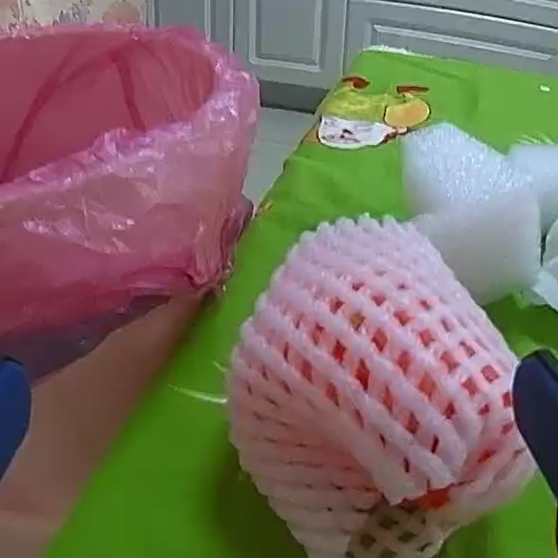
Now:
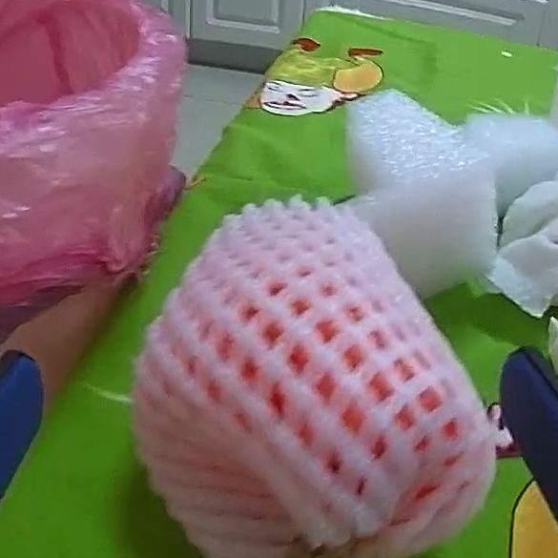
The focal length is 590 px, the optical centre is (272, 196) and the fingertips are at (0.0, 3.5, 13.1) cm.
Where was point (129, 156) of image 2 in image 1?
[216, 180]
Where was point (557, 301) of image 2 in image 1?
out of view
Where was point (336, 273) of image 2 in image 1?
[406, 273]
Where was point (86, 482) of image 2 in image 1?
[175, 469]
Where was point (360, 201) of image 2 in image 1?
[420, 219]
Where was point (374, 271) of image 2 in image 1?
[437, 274]
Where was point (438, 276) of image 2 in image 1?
[488, 288]
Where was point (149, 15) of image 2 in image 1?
[221, 54]
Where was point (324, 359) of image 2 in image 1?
[402, 339]
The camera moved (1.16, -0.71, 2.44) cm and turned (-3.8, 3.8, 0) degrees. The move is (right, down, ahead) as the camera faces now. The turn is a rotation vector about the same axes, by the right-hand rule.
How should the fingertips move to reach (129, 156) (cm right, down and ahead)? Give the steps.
In image 1: (216, 180)
Lens distortion: small
Corrected for the turn = (216, 180) rotated by (3.8, -3.8, 0) degrees = (176, 140)
Disparity in x = 176 − 129 = 47 px
Pixels from centre = 176 − 272 = -96 px
Depth = (focal length × move right − pixels from centre × move ahead) ÷ disparity = (590 × 1.16 − (-96) × 2.44) ÷ 47 = (684.4 − (-234.24)) ÷ 47 = 918.64 ÷ 47 = 19.5 cm
Right of the camera = (x − centre x) × depth ÷ focal length = (129 − 272) × 19.5 ÷ 590 = -4.7 cm
Down from the camera = (y − centre y) × depth ÷ focal length = (156 − 196) × 19.5 ÷ 590 = -1.3 cm
Offset = (right, down, depth) − fingertips = (-4.7, -1.3, 19.5) − (0.0, 3.5, 13.1) = (-4.7, -4.8, 6.4) cm
If I closed now, would that point be between the fingertips? no
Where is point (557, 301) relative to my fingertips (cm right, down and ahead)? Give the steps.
In image 1: out of view, so can't triangulate
Depth by eye ≈ 20.5 cm
Right of the camera ≈ 11.0 cm
Down from the camera ≈ 4.1 cm
Offset = (right, down, depth) − fingertips = (11.0, 4.1, 20.5) − (0.0, 3.5, 13.1) = (11.0, 0.6, 7.4) cm
If I closed now, would that point be between the fingertips? no
